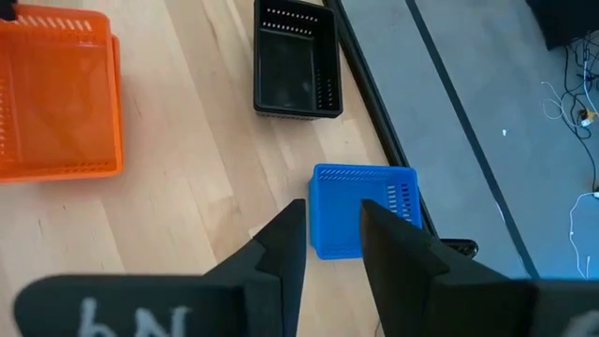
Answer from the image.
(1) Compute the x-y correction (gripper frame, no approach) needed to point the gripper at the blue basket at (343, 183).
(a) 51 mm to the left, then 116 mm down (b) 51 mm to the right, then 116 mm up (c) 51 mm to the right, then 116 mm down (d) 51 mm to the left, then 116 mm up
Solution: c
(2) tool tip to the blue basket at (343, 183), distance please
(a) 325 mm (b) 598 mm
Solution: a
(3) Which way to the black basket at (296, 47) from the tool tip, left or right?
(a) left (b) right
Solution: a
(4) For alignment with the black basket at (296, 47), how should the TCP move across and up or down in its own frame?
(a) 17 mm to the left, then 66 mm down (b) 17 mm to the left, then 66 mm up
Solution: b
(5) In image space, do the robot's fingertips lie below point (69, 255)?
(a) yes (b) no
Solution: b
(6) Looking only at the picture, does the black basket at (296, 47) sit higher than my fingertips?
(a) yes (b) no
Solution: a
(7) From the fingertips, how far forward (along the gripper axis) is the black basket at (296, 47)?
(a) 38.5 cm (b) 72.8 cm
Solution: a
